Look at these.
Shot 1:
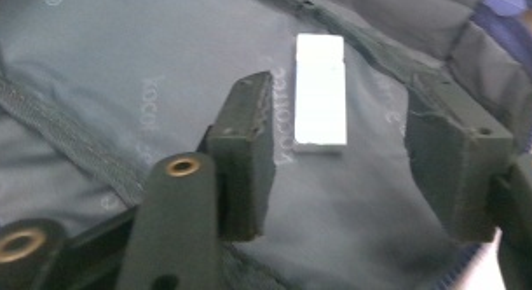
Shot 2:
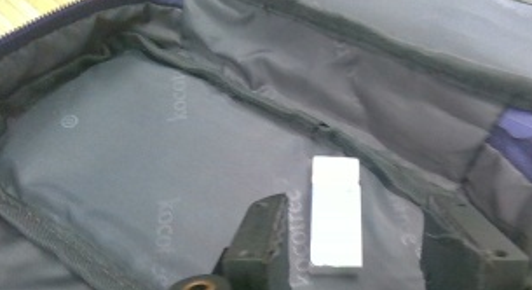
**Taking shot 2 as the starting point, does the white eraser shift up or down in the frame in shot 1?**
up

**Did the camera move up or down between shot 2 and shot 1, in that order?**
down

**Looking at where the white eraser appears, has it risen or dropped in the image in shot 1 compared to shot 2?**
risen

